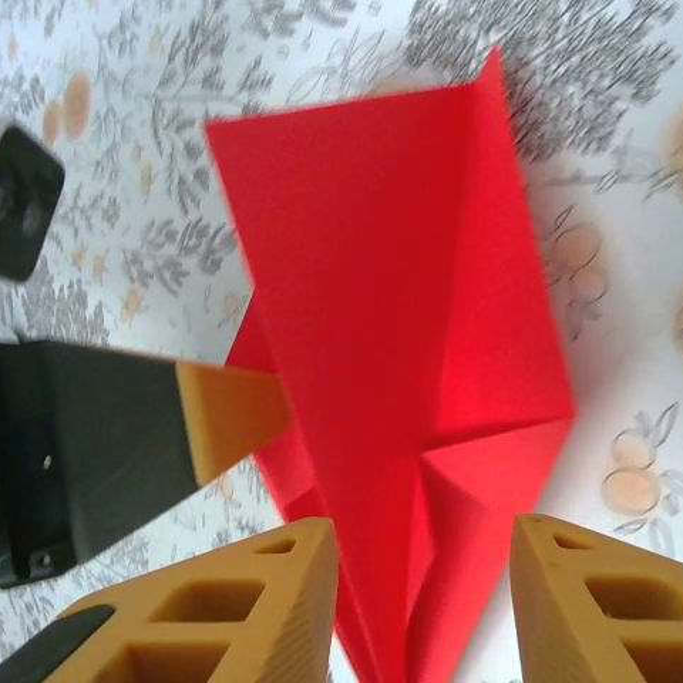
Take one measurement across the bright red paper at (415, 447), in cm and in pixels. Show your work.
Real size ~ 14.9 cm
Endpoints: (340, 104), (460, 651)
Size in the image = sqrt((460 - 340)**2 + (651 - 104)**2) = 560 px
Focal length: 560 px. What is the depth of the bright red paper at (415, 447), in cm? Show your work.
Distance = focal length * real size / size in the image = 560 * 14.9 / 560 = 14.9 cm
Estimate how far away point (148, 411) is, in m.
0.150
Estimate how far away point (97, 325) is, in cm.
31.8
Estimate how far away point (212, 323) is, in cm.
24.5
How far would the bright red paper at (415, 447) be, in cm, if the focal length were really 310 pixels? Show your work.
Distance = focal length * real size / size in the image = 310 * 14.9 / 560 = 8.2 cm
